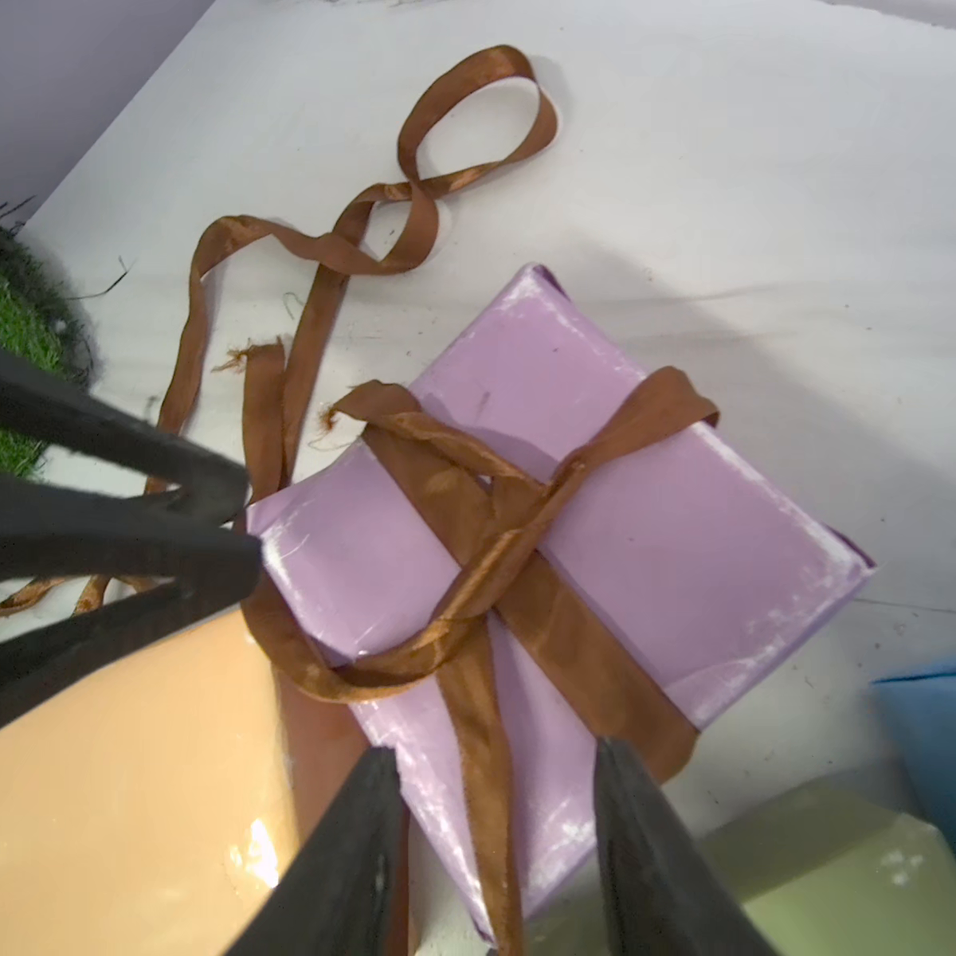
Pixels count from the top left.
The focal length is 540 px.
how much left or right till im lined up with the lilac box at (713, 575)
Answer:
5.9 cm to the right
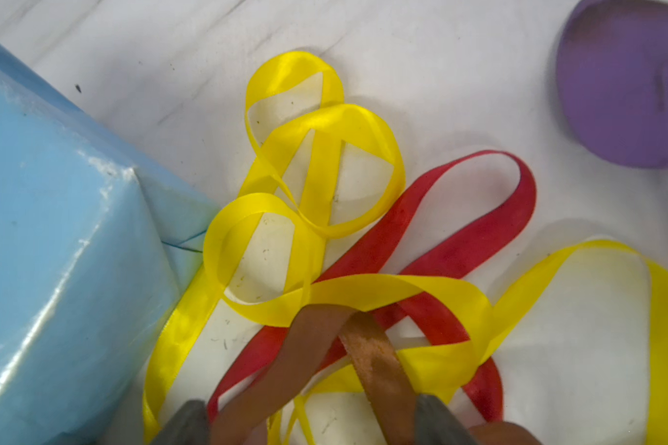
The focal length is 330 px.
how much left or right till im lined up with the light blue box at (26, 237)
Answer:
10.8 cm to the left
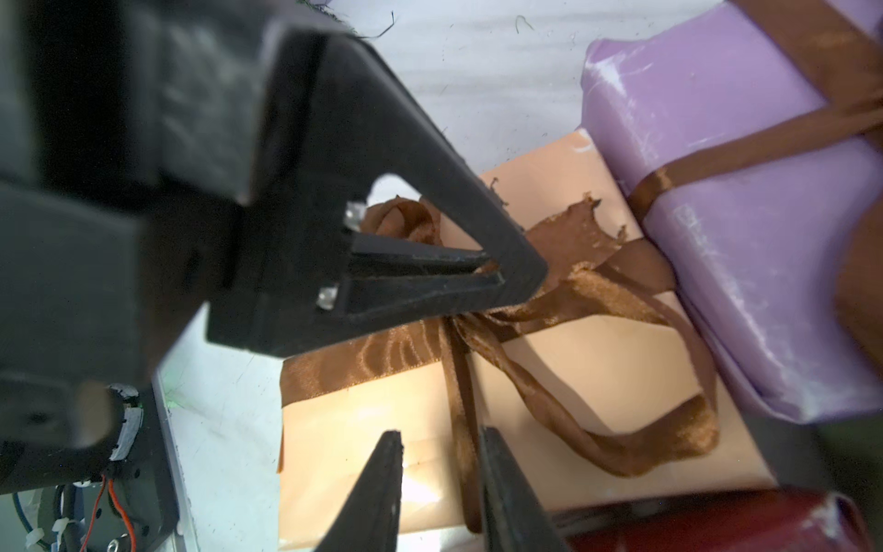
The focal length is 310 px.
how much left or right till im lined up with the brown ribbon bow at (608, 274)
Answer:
5.9 cm to the right
